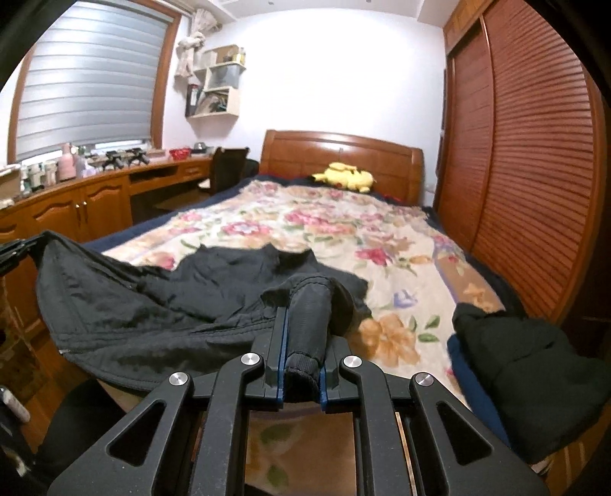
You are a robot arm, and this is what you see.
Comparing how far the spot at (333,205) and the spot at (280,153) are from the camera, the farther is the spot at (280,153).
A string stretched from the spot at (455,162) to the spot at (280,153) would measure 148 cm.
From the camera's viewpoint, the closer of the spot at (168,220) and the spot at (455,162) is the spot at (168,220).
In camera coordinates, the spot at (147,146) has a depth of 168 cm.
The spot at (453,138) lies at roughly 125 cm from the camera.
